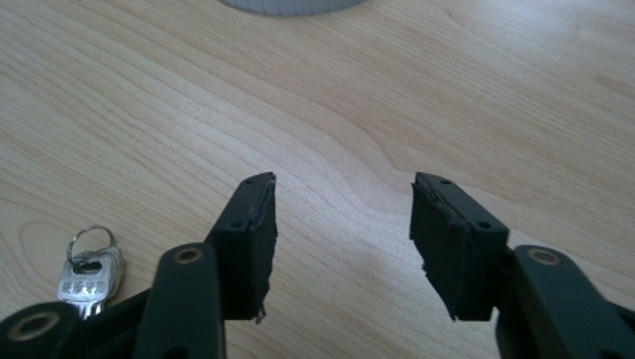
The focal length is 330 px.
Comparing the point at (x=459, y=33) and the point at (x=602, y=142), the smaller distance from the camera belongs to the point at (x=602, y=142).
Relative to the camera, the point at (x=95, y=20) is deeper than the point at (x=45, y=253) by 5.1 centimeters.
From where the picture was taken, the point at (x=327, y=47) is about 19.4 centimeters away.
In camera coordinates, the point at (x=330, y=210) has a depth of 15.9 centimeters.
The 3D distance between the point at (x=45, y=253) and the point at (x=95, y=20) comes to 14.9 centimeters.
